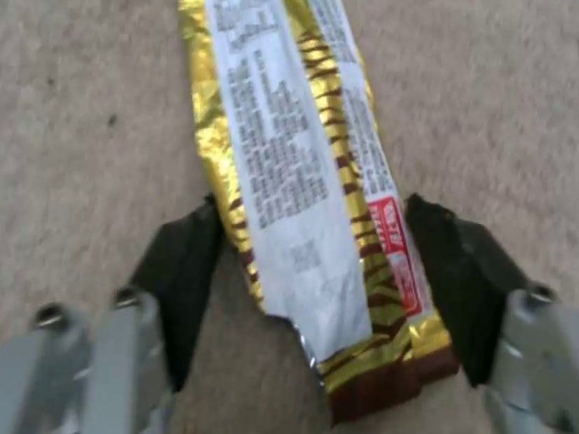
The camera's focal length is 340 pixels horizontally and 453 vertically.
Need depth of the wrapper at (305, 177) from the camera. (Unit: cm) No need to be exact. It's about 11 cm away.
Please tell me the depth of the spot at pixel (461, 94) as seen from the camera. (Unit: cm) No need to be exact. About 14 cm from the camera.
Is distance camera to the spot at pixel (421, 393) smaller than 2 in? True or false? false
